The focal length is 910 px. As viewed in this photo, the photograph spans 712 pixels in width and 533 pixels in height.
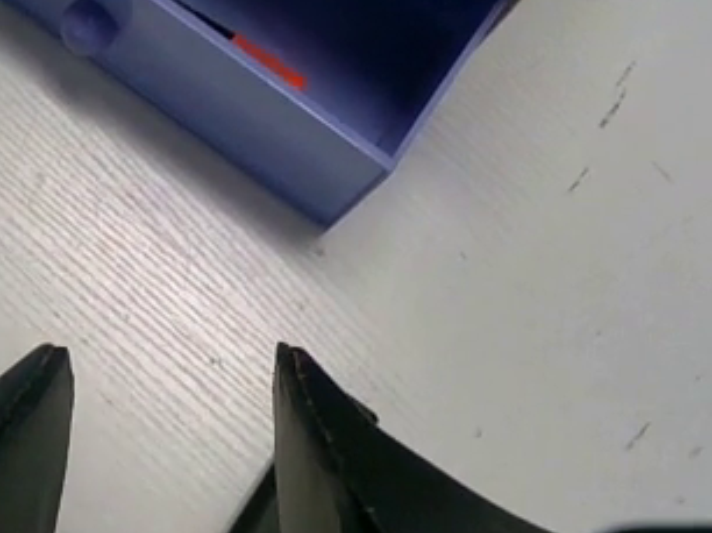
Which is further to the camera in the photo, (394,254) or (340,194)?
(394,254)

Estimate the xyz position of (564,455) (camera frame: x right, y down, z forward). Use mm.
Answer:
(78, 72, 362)

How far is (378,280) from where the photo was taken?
1.166 ft

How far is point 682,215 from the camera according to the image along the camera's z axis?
1.317 ft

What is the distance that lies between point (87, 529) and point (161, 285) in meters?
0.090

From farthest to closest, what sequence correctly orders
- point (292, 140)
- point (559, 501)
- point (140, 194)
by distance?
point (559, 501) → point (140, 194) → point (292, 140)

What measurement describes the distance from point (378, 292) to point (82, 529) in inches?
5.48

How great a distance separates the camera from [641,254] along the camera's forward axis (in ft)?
1.283

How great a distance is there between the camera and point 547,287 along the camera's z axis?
1.232ft

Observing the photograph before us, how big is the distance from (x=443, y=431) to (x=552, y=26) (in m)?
0.180

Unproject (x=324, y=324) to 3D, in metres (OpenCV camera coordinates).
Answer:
(-0.013, 0.022, 0.345)

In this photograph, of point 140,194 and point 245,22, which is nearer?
point 140,194

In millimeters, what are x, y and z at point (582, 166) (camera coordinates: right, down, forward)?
(91, -41, 393)

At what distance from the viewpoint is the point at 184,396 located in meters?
0.323

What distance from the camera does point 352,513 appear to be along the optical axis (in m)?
0.083

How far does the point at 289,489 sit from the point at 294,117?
17.8cm

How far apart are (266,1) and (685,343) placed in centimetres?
21.7

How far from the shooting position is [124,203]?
1.090 ft

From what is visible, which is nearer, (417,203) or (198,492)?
(198,492)

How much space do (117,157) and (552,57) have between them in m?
0.189

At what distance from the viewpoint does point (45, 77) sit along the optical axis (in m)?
0.334

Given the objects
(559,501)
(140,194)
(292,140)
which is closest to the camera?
(292,140)

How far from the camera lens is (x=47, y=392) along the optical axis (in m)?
0.122
